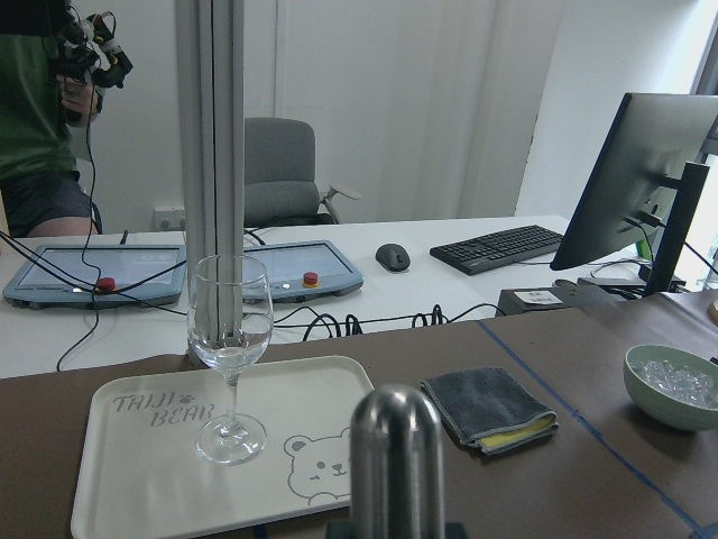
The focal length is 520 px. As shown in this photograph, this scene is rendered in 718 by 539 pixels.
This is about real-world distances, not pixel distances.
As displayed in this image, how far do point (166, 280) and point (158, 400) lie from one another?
47.0cm

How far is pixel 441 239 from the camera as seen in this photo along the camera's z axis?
1426mm

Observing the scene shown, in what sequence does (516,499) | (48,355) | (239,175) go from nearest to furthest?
(516,499) → (239,175) → (48,355)

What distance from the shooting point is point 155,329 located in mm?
891

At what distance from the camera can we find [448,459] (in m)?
0.547

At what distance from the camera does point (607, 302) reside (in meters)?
1.015

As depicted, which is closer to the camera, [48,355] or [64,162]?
[48,355]

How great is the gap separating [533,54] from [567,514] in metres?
2.194

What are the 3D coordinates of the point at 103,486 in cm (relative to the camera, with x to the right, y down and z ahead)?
(-23.1, 19.3, 47.0)

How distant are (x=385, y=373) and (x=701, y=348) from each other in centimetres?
52.2

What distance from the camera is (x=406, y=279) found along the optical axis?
3.842ft

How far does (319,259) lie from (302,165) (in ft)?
3.768

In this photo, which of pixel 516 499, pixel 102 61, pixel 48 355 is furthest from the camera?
pixel 102 61

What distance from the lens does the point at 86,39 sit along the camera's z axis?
1078 millimetres

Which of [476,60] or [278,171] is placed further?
[476,60]

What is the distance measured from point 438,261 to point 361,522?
119.3 centimetres

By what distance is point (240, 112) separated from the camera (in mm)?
536

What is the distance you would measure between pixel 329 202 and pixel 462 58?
1.046 m

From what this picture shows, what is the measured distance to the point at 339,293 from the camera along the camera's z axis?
106.6 cm

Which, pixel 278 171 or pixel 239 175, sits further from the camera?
pixel 278 171

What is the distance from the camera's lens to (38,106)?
1340 mm

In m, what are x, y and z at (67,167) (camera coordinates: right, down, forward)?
(-0.797, -0.286, 1.424)

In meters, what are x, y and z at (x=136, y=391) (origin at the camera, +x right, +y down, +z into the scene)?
(-0.252, 0.134, 0.588)
